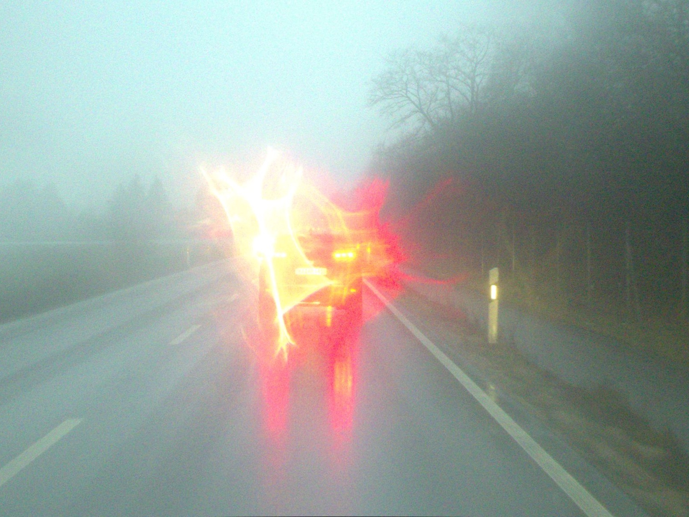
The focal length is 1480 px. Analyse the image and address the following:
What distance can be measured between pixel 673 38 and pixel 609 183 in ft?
18.7

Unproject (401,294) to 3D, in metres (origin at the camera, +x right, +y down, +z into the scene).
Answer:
(0.92, 0.57, 23.75)

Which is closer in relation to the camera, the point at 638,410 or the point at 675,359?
the point at 638,410

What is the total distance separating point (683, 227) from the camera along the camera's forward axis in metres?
30.5

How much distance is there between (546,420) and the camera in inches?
500

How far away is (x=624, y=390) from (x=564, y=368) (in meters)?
3.36

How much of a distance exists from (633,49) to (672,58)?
32.9 inches

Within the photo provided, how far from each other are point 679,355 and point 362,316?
538 cm

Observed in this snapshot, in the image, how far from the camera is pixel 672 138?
29.6 m

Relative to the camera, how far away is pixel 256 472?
30.6 feet

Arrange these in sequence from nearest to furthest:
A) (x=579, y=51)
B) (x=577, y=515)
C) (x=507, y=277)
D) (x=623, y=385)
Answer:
(x=577, y=515), (x=623, y=385), (x=507, y=277), (x=579, y=51)

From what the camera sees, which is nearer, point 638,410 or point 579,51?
point 638,410

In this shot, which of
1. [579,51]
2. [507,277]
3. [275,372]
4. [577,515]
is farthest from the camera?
[579,51]

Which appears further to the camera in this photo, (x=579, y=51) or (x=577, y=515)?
(x=579, y=51)

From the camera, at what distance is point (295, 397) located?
78.0 feet

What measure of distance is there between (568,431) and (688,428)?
0.96 meters

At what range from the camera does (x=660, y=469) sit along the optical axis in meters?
10.1

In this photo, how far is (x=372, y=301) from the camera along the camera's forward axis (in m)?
23.8

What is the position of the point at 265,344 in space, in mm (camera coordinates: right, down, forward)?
(-1280, 1394, 23930)

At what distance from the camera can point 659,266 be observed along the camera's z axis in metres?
31.8

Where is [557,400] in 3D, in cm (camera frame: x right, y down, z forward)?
(193, 127, 1339)

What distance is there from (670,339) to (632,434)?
12.0m

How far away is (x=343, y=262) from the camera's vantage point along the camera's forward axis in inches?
935
